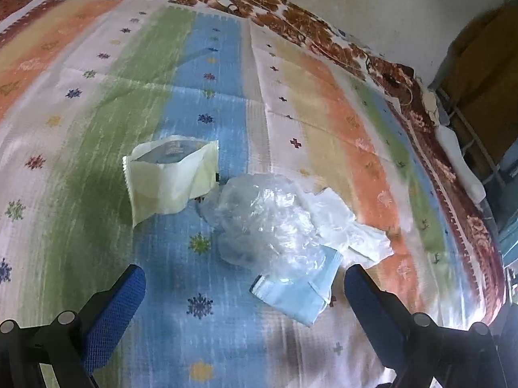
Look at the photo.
Operator: To have a horizontal scan of the image reach the pale yellow pouch before the blue face mask, should it begin at the right or left edge?
Robot: left
Operator: Suppose the arm on whichever side of the frame is closer handles the pale yellow pouch. Is that the right-side arm?
Robot: no
